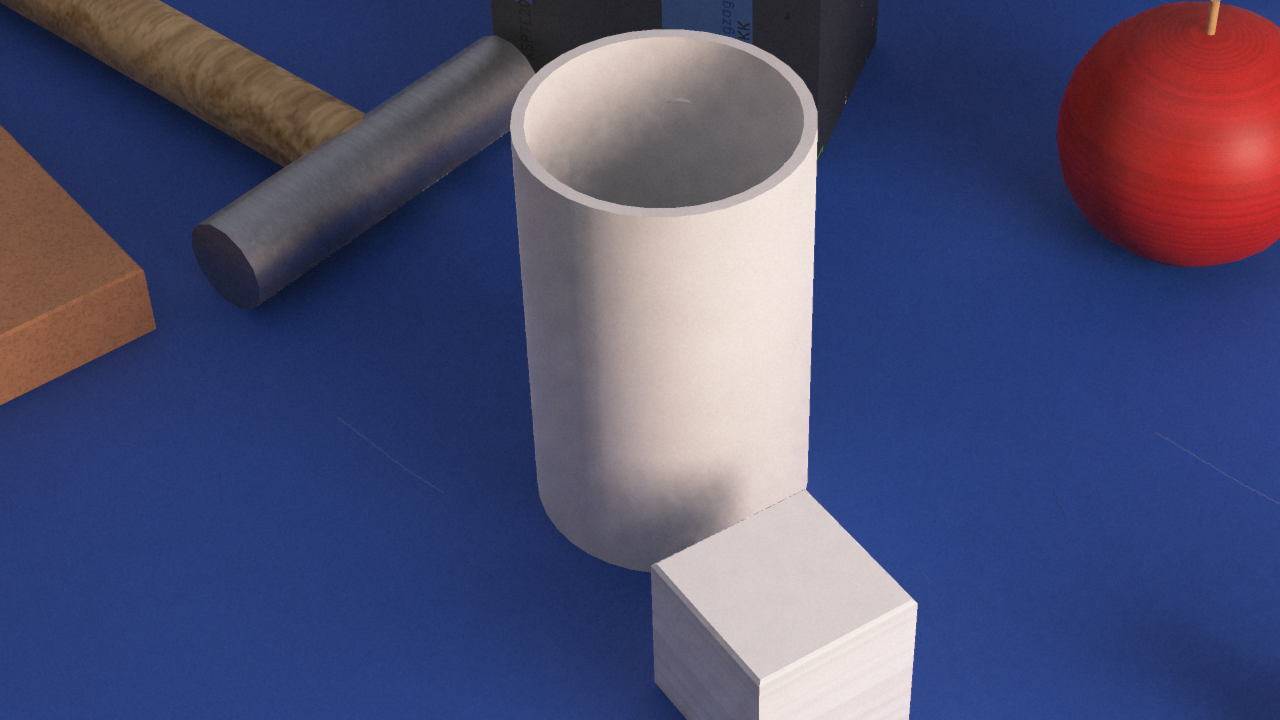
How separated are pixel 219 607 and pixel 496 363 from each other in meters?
0.105

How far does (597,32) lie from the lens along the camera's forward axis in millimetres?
703

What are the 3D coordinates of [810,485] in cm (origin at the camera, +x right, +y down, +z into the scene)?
(4.2, 3.1, 61.6)

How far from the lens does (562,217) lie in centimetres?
53.1

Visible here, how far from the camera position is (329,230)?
66.9cm

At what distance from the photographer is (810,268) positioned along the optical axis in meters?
0.563

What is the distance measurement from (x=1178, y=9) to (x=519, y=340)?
19.4cm

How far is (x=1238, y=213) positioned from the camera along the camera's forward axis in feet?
2.082

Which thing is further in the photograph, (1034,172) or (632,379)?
(1034,172)

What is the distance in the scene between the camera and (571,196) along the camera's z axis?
1.726ft

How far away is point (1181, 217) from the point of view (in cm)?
63.7

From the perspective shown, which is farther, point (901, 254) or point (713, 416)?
point (901, 254)

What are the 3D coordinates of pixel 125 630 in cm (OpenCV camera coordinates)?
(-12.2, 6.4, 58.7)

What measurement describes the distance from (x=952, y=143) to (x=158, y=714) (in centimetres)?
28.7

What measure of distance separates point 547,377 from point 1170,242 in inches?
7.03

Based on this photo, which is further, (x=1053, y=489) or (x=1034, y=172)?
(x=1034, y=172)

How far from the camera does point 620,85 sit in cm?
57.5
